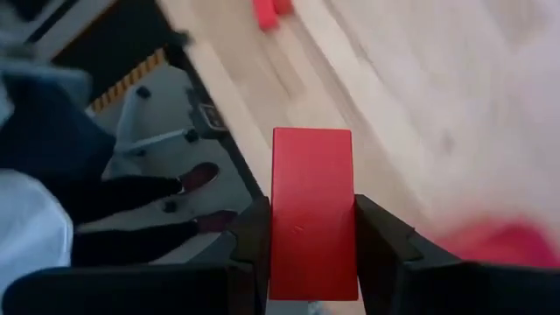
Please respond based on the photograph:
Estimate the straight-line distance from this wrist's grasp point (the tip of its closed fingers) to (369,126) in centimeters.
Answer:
30.5

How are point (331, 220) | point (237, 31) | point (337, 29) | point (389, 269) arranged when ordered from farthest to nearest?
point (237, 31), point (337, 29), point (331, 220), point (389, 269)

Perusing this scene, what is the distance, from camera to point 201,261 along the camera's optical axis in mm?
57

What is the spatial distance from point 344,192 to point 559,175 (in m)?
0.375

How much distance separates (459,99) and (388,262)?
360mm

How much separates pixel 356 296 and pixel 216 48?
449 mm

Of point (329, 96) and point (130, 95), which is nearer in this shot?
point (329, 96)

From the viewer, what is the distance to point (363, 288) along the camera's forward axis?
8.5 centimetres

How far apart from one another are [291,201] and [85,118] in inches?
44.72

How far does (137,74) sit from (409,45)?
154.5cm

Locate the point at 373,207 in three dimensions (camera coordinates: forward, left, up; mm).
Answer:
(93, -30, -16)

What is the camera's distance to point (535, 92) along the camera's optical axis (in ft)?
1.075

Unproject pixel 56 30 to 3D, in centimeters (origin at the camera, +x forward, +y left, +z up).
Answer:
(177.1, 143.3, 82.2)

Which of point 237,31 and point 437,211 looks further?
point 237,31

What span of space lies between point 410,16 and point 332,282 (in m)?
0.390

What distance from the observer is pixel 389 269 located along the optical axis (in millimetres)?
68

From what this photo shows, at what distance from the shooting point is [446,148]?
35.8 cm

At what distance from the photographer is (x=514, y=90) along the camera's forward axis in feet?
1.095

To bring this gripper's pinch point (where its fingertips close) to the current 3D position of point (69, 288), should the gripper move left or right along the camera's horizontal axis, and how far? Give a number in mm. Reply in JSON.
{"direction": "left", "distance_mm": 37}

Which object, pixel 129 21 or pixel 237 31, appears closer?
pixel 237 31

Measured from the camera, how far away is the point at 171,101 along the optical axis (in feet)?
4.821

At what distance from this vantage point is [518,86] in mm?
333

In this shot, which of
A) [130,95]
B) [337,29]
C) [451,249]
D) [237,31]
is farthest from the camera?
[130,95]

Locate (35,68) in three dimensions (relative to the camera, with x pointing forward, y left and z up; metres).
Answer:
(0.902, 0.798, 0.294)

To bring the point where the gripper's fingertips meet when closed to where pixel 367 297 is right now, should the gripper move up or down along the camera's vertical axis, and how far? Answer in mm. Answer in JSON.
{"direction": "down", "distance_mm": 22}

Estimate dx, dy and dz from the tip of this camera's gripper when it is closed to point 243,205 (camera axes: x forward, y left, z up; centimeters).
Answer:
(126.1, 19.5, -20.4)

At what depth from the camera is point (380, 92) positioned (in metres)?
0.381
